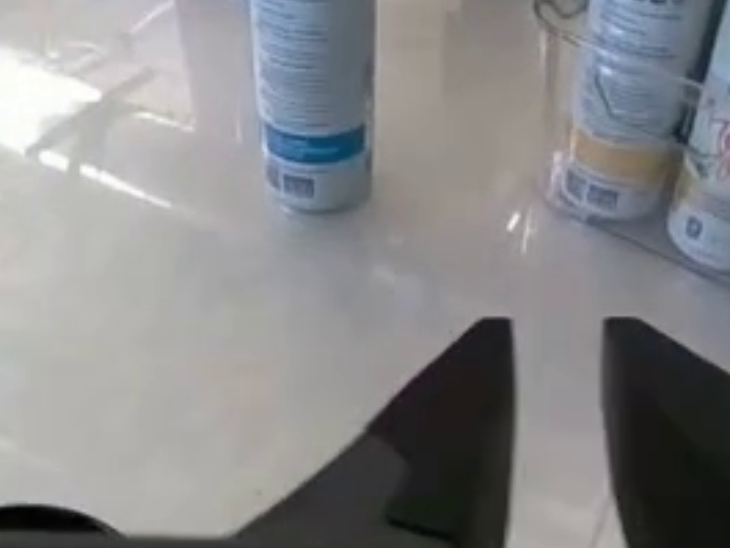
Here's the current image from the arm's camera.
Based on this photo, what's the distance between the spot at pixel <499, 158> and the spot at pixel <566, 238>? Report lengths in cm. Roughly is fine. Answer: 7 cm.
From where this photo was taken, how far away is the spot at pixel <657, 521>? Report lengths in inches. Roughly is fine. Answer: 3 in.
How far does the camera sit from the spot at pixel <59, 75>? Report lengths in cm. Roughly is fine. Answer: 56 cm.
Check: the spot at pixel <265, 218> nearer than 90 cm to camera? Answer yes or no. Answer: Yes.
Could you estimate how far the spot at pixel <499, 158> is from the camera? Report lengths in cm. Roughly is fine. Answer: 50 cm.
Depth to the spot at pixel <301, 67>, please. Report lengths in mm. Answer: 403 mm.
